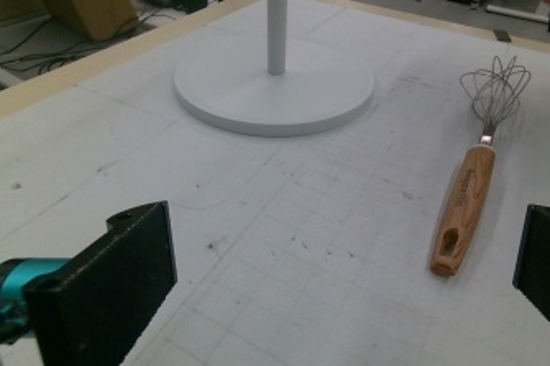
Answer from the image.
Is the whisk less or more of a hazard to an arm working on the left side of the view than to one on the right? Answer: less
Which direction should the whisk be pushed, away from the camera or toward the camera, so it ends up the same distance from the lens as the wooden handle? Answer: toward the camera
